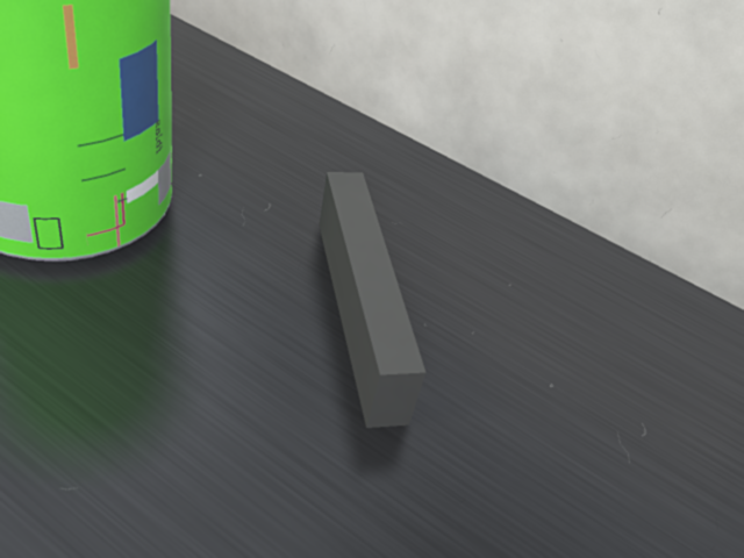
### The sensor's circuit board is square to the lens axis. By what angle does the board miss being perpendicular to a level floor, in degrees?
42 deg.

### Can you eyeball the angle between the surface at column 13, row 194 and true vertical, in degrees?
0 deg.

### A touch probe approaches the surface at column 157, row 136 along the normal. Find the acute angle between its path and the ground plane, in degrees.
0 deg.

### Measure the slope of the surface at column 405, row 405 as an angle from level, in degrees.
90 deg.

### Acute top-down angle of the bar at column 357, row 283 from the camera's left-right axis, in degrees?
79 deg.

